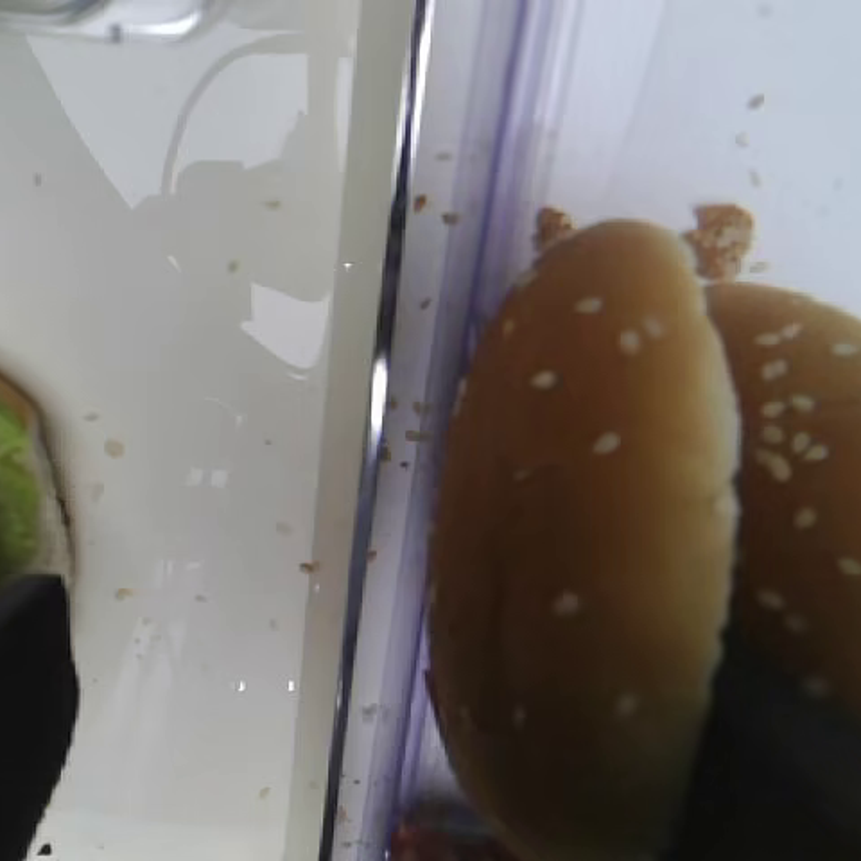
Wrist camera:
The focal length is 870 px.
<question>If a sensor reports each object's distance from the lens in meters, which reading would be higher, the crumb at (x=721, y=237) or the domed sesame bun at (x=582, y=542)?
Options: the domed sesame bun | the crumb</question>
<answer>the crumb</answer>
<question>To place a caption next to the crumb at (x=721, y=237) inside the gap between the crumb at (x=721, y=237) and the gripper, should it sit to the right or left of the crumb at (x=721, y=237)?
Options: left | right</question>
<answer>left</answer>
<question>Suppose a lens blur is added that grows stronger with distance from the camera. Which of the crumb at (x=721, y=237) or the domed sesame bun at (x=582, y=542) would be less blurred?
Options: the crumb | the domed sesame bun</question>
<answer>the domed sesame bun</answer>
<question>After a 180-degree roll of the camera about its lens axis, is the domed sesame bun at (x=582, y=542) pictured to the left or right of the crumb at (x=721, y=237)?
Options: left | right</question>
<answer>right</answer>
